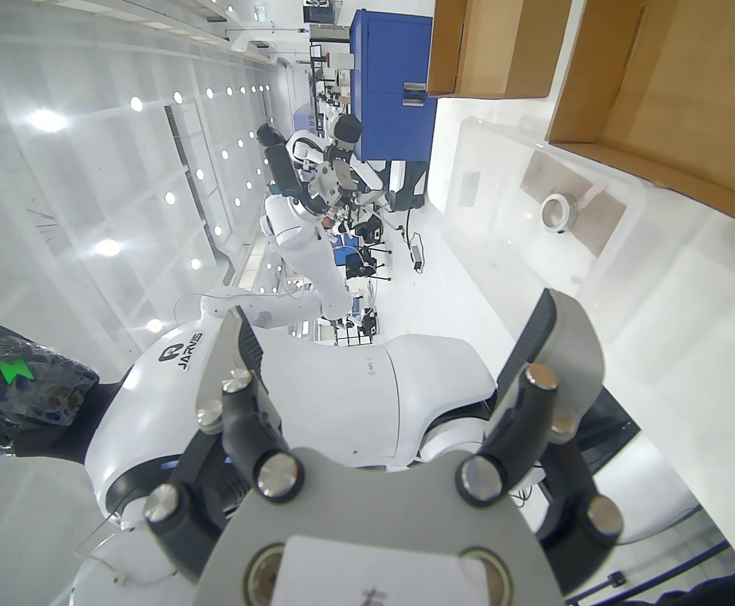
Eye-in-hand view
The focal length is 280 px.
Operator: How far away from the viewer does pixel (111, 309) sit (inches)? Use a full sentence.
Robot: From the viewpoint of this photo, pixel (111, 309) is 139.9 inches away.
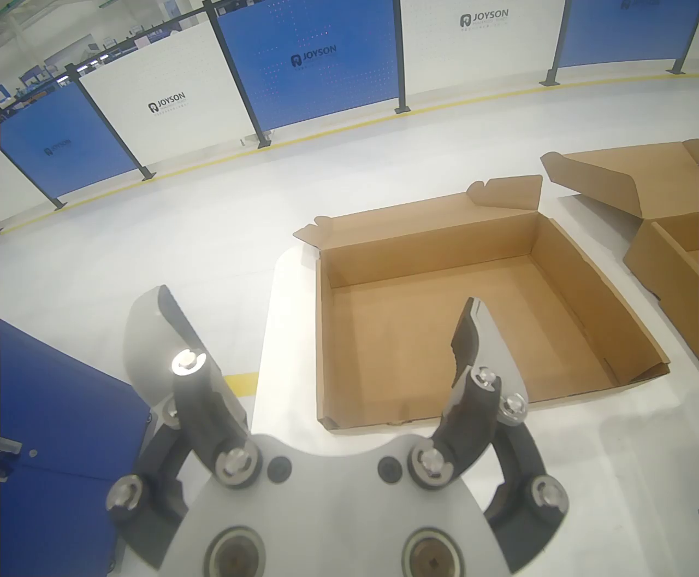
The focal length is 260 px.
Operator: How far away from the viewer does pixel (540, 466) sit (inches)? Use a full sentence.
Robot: From the viewpoint of this photo, pixel (540, 466) is 2.7 inches away.
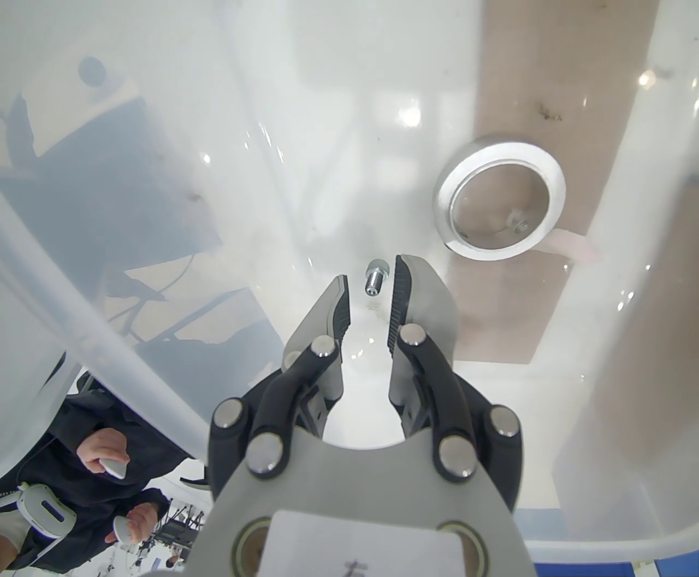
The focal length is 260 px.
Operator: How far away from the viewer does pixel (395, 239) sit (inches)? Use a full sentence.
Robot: From the viewpoint of this photo, pixel (395, 239) is 5.4 inches away.
